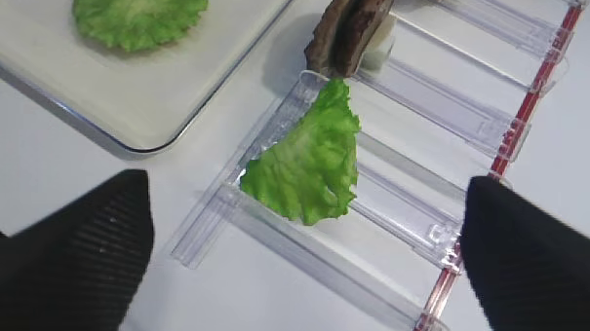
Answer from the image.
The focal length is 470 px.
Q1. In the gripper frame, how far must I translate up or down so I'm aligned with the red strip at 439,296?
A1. That's 0.188 m down, gripper frame.

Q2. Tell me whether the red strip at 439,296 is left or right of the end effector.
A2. Right, no doubt.

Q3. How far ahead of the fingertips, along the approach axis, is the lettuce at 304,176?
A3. Roughly 0.177 m ahead of the tips.

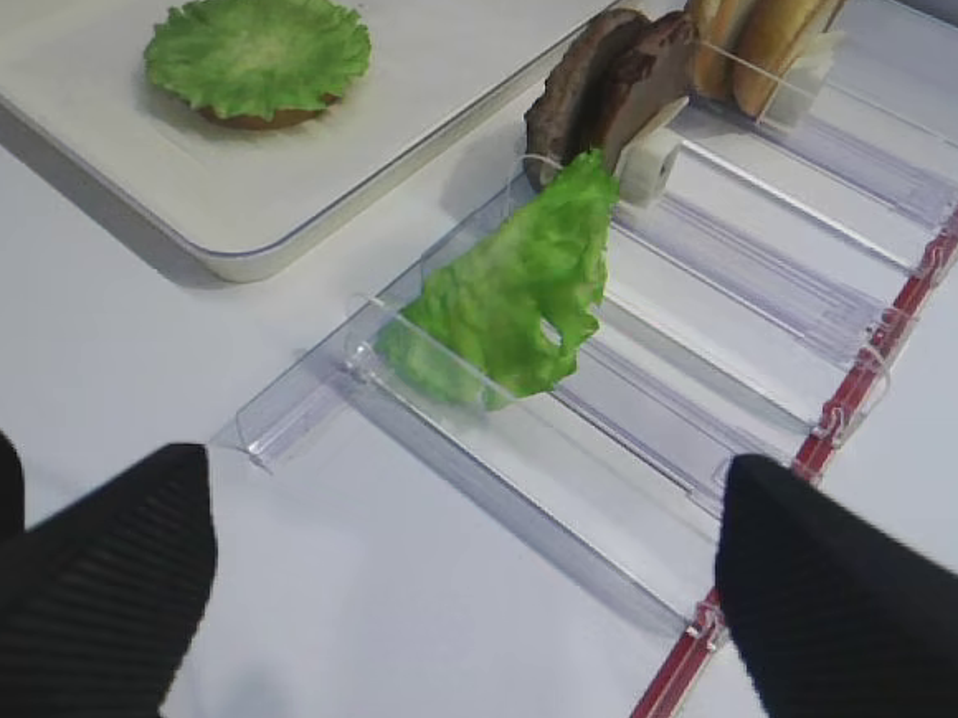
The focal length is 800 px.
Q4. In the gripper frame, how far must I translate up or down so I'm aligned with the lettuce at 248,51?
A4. That's 0.044 m up, gripper frame.

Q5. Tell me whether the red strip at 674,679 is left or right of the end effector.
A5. Right, no doubt.

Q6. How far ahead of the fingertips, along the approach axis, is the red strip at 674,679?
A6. Roughly 0.103 m ahead of the tips.

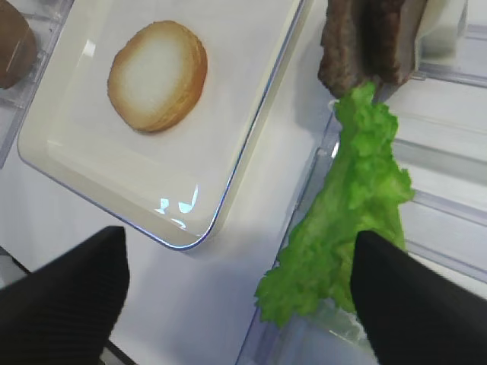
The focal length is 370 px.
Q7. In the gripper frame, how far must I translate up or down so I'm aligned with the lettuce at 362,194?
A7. That's 0.007 m up, gripper frame.

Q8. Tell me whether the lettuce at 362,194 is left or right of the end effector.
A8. Right, no doubt.

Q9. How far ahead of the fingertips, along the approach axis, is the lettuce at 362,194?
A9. Roughly 0.026 m ahead of the tips.

